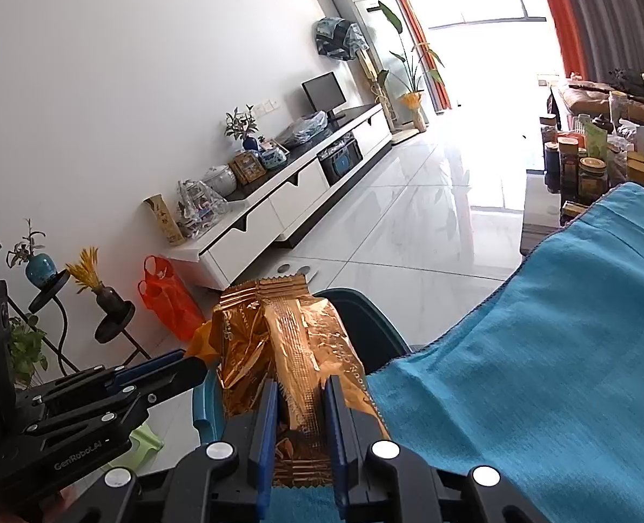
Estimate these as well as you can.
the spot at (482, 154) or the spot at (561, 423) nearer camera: spot at (561, 423)
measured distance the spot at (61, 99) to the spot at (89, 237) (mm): 800
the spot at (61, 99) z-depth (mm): 1173
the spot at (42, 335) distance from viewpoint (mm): 964
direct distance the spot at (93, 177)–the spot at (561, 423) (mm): 1859
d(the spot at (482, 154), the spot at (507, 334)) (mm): 2476
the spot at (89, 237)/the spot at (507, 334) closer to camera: spot at (507, 334)
